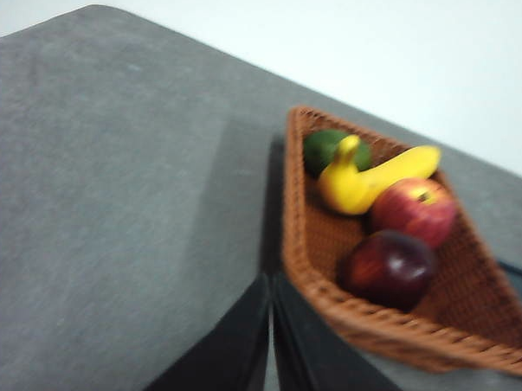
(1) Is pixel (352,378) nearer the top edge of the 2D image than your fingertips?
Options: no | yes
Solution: no
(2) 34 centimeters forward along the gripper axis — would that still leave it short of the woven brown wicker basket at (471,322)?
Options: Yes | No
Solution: No
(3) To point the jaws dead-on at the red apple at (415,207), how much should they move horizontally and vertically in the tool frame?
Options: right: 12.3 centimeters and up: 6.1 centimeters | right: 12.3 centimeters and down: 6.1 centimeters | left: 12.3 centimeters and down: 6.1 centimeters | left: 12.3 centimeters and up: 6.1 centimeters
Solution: right: 12.3 centimeters and down: 6.1 centimeters
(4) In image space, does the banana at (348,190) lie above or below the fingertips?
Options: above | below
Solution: above
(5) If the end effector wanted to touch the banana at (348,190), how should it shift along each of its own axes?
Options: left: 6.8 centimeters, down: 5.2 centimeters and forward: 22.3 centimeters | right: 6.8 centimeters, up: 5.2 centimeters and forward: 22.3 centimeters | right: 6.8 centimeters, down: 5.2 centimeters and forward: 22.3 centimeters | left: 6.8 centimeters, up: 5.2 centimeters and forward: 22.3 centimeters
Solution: right: 6.8 centimeters, down: 5.2 centimeters and forward: 22.3 centimeters
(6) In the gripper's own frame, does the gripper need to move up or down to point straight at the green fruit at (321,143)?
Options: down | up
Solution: down
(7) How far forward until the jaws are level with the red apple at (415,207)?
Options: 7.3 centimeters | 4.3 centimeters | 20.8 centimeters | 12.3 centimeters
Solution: 20.8 centimeters
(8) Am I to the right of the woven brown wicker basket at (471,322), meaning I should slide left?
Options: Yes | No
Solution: No
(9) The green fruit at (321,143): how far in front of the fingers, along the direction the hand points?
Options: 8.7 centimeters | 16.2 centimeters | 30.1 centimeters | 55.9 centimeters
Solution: 30.1 centimeters
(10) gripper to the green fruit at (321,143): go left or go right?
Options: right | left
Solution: right
